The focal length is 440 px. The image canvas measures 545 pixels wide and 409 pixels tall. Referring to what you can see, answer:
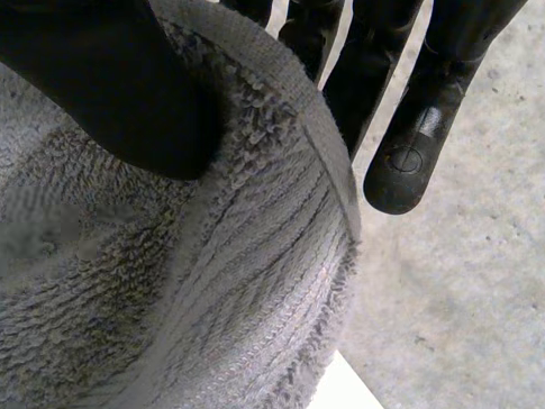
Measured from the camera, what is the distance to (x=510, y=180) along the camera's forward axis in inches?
22.34

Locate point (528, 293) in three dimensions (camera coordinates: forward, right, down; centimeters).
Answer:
(56.7, 32.2, 11.2)

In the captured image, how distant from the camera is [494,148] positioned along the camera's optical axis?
572 millimetres

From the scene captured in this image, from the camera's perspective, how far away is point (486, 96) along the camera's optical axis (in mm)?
572

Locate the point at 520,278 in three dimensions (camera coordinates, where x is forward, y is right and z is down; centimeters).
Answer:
(57.0, 31.4, 9.3)

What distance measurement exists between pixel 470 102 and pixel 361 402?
0.423 meters

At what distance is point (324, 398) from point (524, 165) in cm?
38.2

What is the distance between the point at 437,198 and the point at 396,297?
14.8cm

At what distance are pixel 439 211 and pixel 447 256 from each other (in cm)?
6.1

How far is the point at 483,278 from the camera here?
585mm

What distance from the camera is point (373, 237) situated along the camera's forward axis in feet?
2.079

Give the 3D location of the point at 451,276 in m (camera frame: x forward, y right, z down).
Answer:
(0.599, 0.238, 0.097)

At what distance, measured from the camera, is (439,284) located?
1.983 feet

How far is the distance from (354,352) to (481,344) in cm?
17.0

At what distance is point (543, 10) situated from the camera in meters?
0.544

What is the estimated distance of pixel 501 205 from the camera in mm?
573

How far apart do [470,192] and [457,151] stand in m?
0.057

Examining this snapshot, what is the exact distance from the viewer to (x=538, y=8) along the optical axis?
0.545 meters
